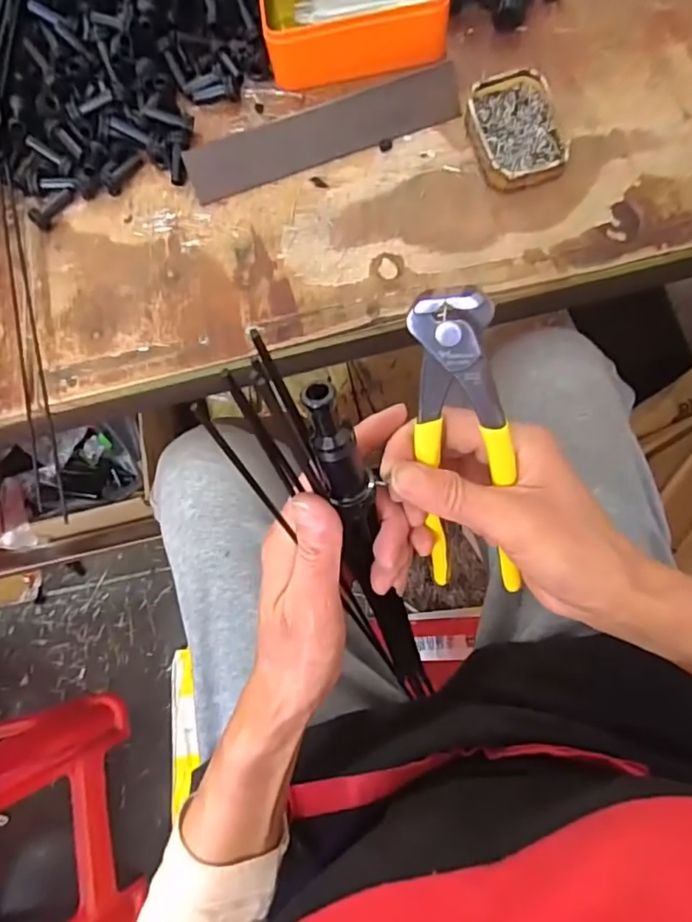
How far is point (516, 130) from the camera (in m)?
0.419
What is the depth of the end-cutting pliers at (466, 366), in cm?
26.2
